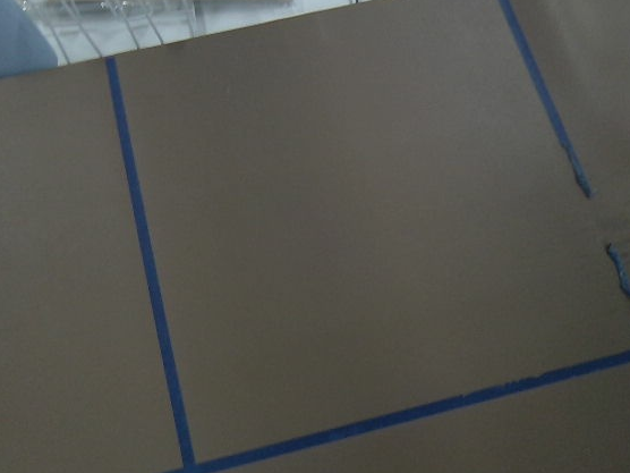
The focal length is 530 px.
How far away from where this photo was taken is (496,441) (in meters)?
0.434

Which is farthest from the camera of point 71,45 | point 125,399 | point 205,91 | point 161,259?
point 71,45

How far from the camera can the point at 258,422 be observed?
43.2 centimetres

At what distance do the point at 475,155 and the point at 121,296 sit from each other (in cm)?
34.6

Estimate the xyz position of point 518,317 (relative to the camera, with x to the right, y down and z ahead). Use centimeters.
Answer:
(17.7, 7.0, 46.1)

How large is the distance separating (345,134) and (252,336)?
0.207 m

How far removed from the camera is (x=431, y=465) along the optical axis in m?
0.428

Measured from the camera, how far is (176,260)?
46.5cm

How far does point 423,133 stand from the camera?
50.5 centimetres

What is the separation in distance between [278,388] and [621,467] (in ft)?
0.949

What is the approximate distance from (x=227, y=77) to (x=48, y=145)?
0.180m

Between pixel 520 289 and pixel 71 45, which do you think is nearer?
pixel 520 289

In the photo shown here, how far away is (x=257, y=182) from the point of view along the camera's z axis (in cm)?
48.7

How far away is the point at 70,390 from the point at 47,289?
9.0cm

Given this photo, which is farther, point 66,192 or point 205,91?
point 205,91

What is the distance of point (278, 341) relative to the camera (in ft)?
1.474

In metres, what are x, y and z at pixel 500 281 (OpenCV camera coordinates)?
(0.164, 0.040, 0.469)

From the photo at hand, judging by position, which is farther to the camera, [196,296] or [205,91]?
[205,91]

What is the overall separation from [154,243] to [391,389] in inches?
9.56

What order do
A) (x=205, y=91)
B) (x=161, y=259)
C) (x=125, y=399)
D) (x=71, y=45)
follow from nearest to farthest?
(x=125, y=399), (x=161, y=259), (x=205, y=91), (x=71, y=45)

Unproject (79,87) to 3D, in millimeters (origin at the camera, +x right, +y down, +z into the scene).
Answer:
(-227, -143, 507)

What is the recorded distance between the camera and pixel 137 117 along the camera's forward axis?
501 mm

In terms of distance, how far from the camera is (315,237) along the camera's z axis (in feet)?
1.557
